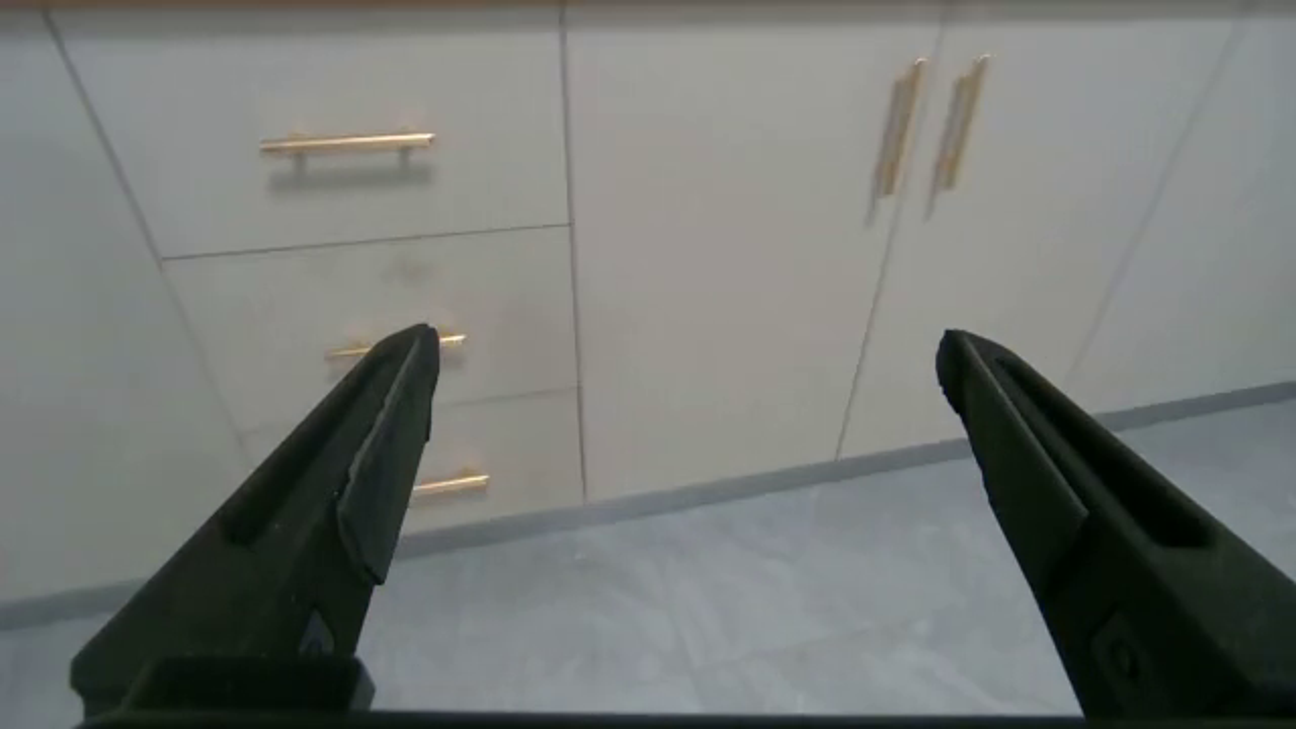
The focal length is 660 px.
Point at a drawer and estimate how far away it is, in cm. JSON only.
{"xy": [209, 82], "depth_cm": 54.8}
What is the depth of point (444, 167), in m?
0.64
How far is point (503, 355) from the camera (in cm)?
78.3
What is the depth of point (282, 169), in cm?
60.4
